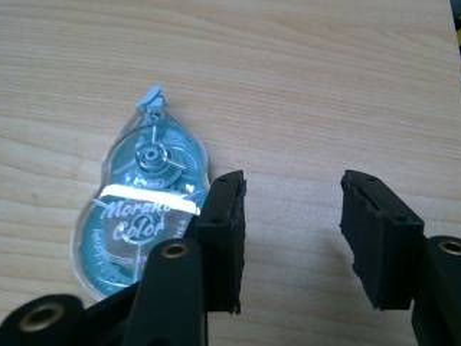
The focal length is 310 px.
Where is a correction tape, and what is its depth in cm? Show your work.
Position in the image: (146, 202)
Endpoints: (89, 293), (185, 128)
Apparent size = sqrt((185 - 89)^2 + (293 - 128)^2) = 191 px
Physical size: about 7.0 cm
Distance from the camera = focal length * physical size / apparent size = 310 * 7.0 / 191 = 11.4 cm
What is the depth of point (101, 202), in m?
0.114
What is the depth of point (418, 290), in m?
0.070
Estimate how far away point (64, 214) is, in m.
0.127
